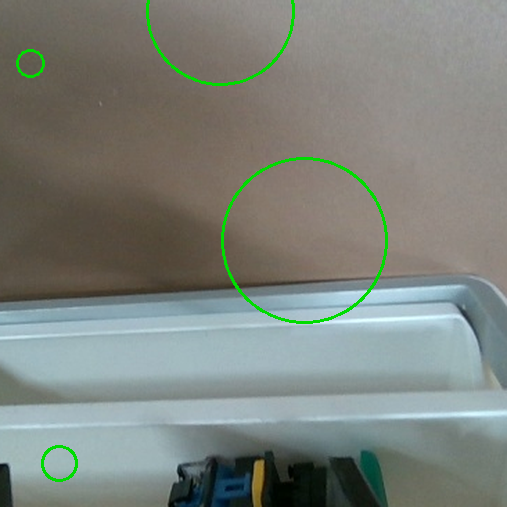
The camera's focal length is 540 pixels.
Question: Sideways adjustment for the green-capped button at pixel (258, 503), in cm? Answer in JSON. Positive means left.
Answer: {"left_cm": -2.8}

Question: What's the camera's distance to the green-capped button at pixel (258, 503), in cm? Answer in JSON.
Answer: {"result_cm": 17.8}

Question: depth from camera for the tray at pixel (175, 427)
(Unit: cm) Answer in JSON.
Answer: {"result_cm": 19.4}

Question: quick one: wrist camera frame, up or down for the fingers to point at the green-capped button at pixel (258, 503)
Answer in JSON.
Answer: {"result": "down"}

